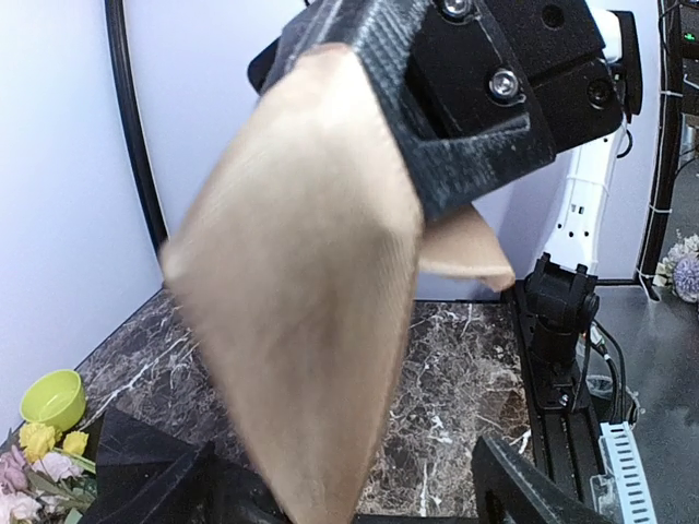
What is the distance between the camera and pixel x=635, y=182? around 499 mm
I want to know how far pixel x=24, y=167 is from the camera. around 458 mm
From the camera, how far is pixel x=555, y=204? around 565 mm
